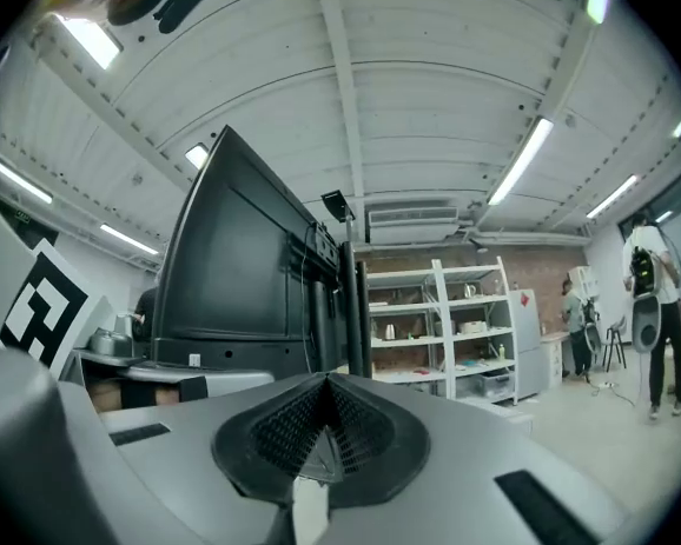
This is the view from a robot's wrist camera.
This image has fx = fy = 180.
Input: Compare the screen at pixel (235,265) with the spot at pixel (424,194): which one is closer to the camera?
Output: the screen at pixel (235,265)
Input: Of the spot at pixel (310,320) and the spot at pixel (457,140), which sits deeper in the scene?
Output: the spot at pixel (457,140)
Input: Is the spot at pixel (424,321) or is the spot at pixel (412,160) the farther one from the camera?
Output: the spot at pixel (424,321)
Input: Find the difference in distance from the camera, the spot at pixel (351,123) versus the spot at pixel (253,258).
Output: 0.89 m
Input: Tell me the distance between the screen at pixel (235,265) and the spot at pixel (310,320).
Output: 0.31 m
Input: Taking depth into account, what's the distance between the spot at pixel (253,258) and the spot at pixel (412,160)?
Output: 2.13 m
